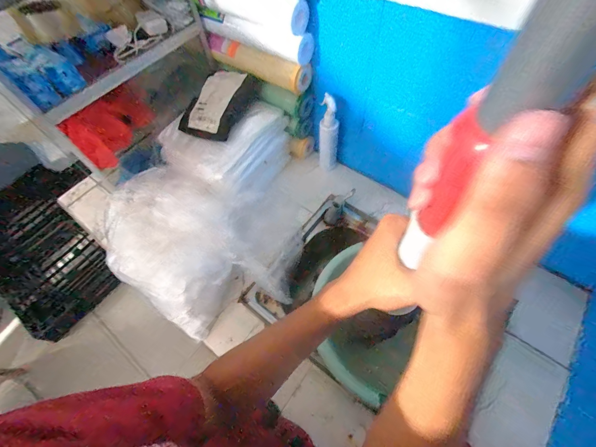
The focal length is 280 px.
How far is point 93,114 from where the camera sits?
0.629 metres

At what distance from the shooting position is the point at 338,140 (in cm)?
77.7

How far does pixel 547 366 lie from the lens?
588mm

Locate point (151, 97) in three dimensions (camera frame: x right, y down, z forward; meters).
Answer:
(-0.378, -0.324, 0.730)

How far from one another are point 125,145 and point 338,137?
571mm

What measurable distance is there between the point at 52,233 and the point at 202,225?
1670 mm

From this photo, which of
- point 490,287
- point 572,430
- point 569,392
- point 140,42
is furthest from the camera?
point 140,42

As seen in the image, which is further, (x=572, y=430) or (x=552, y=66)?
(x=552, y=66)

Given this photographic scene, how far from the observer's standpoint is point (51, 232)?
169.0 cm

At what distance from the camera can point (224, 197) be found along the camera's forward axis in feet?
2.145

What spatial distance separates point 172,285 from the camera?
0.545m

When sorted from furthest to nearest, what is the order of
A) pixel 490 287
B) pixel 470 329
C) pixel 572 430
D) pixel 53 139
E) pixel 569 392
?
pixel 53 139, pixel 569 392, pixel 572 430, pixel 470 329, pixel 490 287

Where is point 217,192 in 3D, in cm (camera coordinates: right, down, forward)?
(-18.6, -7.1, 65.5)

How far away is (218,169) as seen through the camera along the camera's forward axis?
2.208 feet

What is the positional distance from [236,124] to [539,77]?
2.130 feet

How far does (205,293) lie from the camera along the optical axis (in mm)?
581

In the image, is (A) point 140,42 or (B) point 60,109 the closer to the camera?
(B) point 60,109

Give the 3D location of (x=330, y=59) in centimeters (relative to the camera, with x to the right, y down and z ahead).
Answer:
(7.6, -38.0, 65.7)

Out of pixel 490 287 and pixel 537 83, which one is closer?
pixel 490 287

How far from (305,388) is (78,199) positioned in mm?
852

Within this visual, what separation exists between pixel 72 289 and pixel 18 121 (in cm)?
116.1

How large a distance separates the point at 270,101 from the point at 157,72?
0.283 meters

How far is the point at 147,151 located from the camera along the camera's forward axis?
83.9 cm
